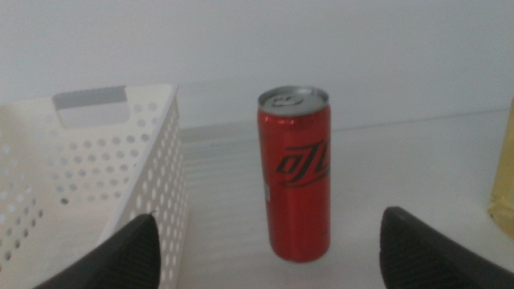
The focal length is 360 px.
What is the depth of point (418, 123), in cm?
53.6
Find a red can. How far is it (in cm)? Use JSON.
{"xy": [293, 115], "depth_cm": 25.3}
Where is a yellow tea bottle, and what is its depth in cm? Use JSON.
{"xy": [502, 195], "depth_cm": 32.3}
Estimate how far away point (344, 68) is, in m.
0.495
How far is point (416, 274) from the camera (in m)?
0.094
